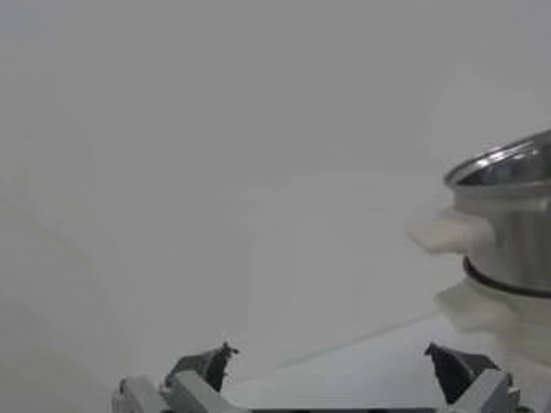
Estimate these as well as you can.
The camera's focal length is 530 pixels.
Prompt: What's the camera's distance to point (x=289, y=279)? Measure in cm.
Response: 69 cm

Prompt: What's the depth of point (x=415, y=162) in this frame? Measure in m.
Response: 0.68 m

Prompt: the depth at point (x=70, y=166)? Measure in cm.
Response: 64 cm

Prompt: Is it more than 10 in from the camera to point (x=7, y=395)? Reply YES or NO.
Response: YES

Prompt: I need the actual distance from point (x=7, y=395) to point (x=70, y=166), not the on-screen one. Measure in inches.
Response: 12 in

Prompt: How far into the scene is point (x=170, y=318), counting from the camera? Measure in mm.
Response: 678 mm

